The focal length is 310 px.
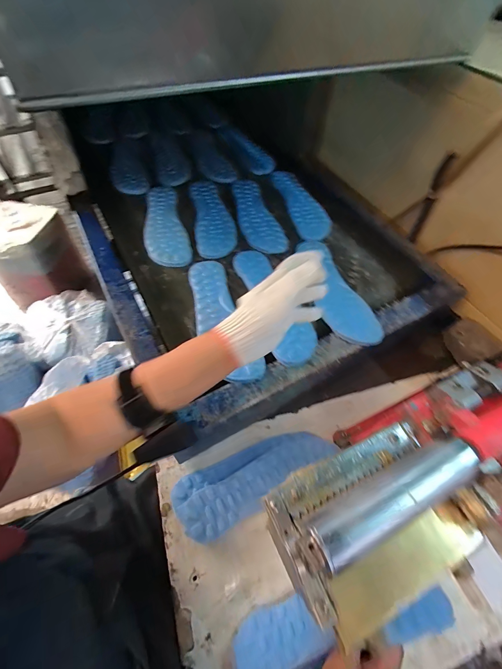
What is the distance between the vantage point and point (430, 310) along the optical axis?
0.544 metres

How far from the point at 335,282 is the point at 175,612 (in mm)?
538

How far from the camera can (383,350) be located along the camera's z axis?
598mm

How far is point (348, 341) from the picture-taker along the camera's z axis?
496 mm

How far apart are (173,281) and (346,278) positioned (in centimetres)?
32.4

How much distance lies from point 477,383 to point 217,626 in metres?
0.425

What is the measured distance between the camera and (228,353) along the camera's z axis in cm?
31.1

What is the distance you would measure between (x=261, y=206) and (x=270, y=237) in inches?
3.88

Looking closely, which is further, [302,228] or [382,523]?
[302,228]

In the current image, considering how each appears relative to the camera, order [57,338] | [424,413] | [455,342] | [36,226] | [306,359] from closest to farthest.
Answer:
[424,413] < [306,359] < [455,342] < [57,338] < [36,226]

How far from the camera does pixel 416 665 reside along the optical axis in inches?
14.76

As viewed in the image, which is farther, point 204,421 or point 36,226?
point 36,226

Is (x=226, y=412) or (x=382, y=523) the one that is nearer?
(x=382, y=523)

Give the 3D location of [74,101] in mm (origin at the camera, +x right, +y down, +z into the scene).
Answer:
(-156, -206, 271)

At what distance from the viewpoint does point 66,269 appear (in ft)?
3.842

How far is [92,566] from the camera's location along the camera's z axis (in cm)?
34.8

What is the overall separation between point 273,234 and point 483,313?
0.423 m

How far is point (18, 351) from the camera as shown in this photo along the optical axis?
986 millimetres

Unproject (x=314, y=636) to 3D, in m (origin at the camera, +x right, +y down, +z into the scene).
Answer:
(0.073, 0.346, 0.352)

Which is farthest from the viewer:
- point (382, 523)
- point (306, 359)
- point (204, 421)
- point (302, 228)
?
point (302, 228)

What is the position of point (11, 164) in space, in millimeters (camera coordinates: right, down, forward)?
(-1146, -810, 1464)

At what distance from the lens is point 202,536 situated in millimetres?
418

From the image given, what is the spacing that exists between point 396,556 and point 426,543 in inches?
1.16
